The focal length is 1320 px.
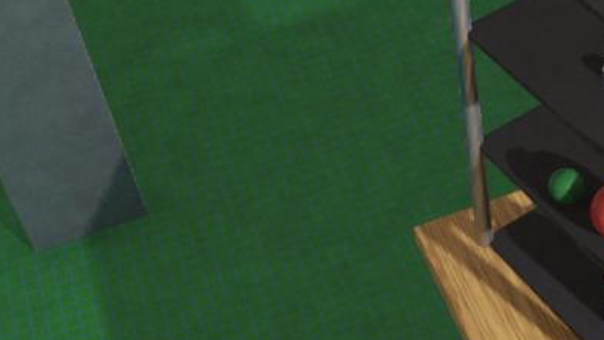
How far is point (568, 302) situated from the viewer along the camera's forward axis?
1.58 metres

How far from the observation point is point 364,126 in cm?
288.1

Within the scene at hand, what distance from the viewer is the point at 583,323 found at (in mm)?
1558

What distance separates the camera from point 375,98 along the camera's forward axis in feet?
9.63

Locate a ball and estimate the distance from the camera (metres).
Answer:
(566,186), 1.431 metres

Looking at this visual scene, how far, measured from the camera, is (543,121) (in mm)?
1552

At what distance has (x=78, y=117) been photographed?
257.8 cm
